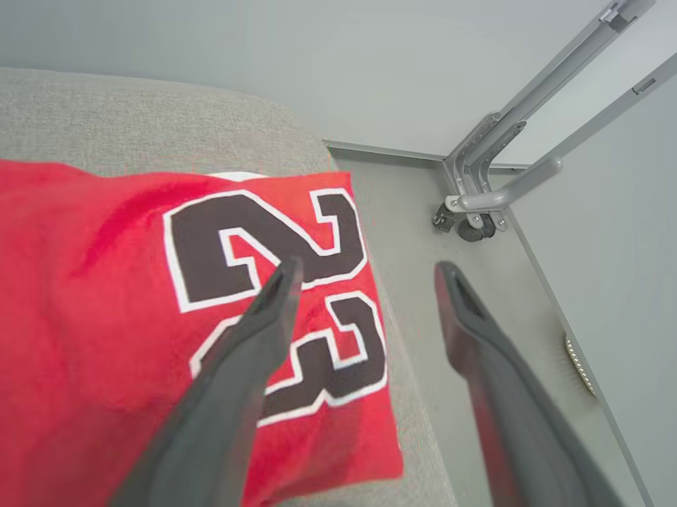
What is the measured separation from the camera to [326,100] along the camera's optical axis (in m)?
0.62

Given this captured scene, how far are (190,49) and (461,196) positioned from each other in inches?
21.25

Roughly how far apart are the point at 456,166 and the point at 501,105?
15.8cm

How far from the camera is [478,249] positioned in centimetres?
75.6

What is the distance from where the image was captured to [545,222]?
0.68 meters

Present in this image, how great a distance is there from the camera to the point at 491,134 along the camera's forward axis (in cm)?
74.7

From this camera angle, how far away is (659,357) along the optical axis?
1.598ft

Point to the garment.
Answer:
[98,316]

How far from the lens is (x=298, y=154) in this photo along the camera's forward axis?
0.30m

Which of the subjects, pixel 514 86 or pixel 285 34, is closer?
pixel 285 34

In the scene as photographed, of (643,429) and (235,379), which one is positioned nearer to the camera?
(235,379)

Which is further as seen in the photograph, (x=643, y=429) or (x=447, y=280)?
(x=643, y=429)

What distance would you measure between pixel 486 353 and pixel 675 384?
25.42 inches

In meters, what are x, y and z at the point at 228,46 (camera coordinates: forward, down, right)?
(0.505, -0.299, -0.158)

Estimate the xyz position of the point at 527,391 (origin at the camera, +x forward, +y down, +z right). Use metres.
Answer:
(0.062, 0.026, 0.035)

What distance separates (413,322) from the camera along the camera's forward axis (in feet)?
2.03

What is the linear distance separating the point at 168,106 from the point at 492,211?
674mm

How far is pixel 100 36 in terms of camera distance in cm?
45.7
